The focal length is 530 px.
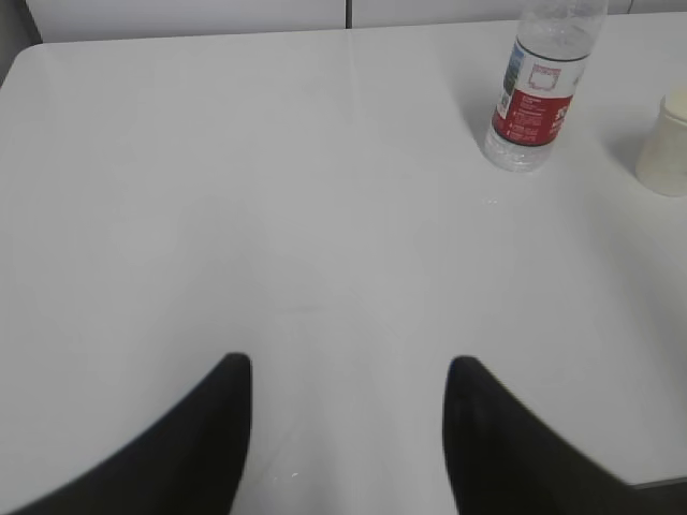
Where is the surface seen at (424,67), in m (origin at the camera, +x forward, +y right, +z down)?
(0.617, 0.094, -0.202)

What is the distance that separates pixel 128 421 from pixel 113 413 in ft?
0.039

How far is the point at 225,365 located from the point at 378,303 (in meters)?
0.287

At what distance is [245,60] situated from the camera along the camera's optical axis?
624 mm

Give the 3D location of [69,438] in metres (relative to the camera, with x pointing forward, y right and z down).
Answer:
(0.325, -0.168, 0.121)

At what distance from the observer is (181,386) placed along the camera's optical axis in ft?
1.137

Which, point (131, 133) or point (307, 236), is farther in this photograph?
point (131, 133)

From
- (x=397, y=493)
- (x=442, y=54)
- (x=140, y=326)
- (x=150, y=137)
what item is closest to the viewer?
(x=397, y=493)

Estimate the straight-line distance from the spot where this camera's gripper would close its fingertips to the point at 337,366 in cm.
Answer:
24.2

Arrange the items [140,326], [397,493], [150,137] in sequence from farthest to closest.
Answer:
[150,137] → [140,326] → [397,493]

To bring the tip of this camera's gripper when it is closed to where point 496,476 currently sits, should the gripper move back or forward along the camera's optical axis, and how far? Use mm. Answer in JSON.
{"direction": "back", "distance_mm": 33}

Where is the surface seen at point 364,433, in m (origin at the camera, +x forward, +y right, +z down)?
(0.326, 0.013, 0.119)

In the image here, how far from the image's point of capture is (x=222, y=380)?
10.1 cm

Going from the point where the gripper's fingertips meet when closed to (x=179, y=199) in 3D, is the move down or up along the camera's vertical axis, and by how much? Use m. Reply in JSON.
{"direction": "up", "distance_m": 0.068}

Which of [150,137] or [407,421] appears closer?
[407,421]

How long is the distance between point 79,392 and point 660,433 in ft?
1.200

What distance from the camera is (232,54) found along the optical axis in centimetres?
63.3

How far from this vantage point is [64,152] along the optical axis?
1.656 ft

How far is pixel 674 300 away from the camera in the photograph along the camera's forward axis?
39.2 cm

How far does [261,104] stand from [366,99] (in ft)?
0.372

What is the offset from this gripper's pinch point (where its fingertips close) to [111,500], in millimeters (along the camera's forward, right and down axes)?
(-54, -31, 1)

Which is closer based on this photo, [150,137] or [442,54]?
[150,137]

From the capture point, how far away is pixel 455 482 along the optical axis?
110 millimetres

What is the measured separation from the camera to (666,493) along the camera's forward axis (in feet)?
0.998

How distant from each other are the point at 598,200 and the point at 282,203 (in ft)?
0.905

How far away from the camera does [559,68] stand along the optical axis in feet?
1.372

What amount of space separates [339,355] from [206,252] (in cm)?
14.1
